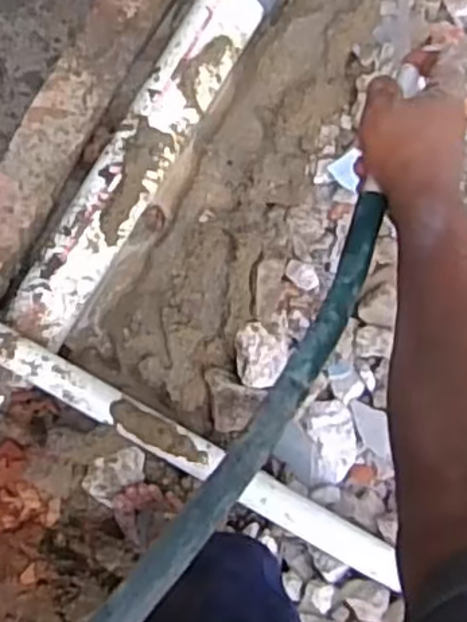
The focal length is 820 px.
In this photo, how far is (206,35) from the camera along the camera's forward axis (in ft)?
4.50

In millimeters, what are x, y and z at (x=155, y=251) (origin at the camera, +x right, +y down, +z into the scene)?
(-136, -103, 1408)

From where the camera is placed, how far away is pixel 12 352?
1.31 m

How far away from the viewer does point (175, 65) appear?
1375 millimetres

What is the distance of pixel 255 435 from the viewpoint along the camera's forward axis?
0.47 m

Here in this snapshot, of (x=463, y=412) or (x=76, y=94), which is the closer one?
(x=463, y=412)

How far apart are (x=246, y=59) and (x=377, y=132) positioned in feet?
3.04

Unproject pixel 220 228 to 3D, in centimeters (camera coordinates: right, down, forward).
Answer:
(-2.4, -13.6, 136.4)

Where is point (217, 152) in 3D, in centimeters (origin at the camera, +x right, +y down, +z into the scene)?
(-2.9, -26.9, 140.9)

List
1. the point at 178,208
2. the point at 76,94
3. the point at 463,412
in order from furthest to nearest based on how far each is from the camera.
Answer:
1. the point at 178,208
2. the point at 76,94
3. the point at 463,412

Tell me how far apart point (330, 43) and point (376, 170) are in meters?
0.90

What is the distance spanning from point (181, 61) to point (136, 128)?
5.21 inches

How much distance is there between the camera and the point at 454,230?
49.8cm

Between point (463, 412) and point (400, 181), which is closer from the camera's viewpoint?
point (463, 412)

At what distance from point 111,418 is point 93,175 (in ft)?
1.37

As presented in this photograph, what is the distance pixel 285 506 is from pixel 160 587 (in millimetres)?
915

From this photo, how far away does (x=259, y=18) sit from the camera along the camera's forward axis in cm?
140.5

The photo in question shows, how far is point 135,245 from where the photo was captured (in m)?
1.43

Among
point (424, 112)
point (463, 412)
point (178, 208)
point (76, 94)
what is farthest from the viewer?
point (178, 208)

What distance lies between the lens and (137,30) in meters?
1.31

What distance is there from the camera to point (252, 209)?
1.38 metres

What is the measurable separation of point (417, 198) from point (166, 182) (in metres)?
0.94

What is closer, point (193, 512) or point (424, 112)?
point (193, 512)
